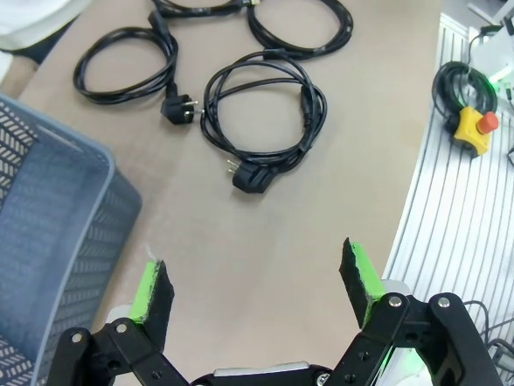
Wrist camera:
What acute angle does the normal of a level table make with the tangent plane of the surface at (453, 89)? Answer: Approximately 80 deg
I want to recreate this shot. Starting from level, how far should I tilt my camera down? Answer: Approximately 77 deg
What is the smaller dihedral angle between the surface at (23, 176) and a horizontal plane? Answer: Approximately 3 deg
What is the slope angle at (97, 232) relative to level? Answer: Approximately 85 deg
